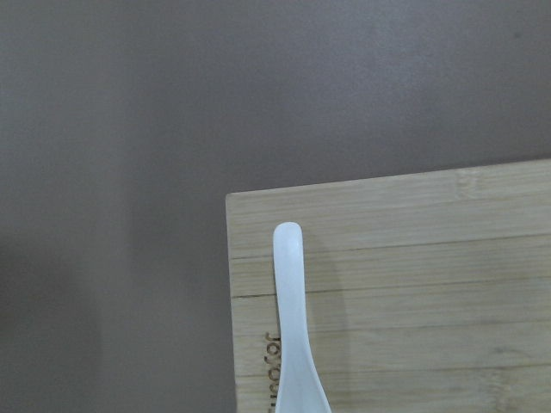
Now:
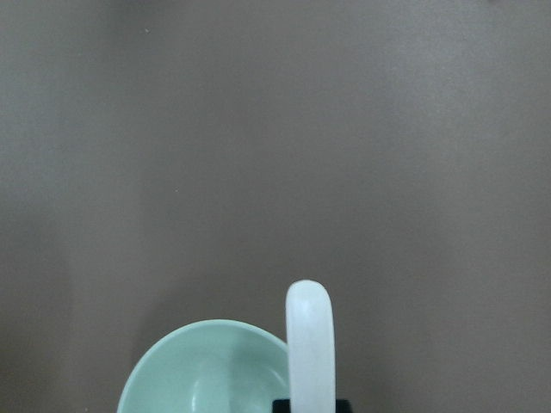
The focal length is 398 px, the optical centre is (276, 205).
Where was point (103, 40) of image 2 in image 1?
out of view
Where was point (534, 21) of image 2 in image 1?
out of view
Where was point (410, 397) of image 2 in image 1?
[71, 279]
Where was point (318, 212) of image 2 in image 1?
[20, 110]
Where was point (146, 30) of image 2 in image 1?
out of view
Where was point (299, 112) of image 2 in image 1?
[19, 14]
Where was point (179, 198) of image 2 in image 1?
out of view
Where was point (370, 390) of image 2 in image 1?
[40, 273]
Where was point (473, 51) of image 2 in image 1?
out of view
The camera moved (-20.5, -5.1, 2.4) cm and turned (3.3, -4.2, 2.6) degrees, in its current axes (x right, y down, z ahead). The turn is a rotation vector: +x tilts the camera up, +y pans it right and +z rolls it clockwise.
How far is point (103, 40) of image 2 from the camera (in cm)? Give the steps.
Match in image 1: out of view, so can't triangulate
Estimated depth: about 37.3 cm
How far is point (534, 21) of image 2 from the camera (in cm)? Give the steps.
Match in image 1: out of view, so can't triangulate
Estimated depth: about 28.5 cm
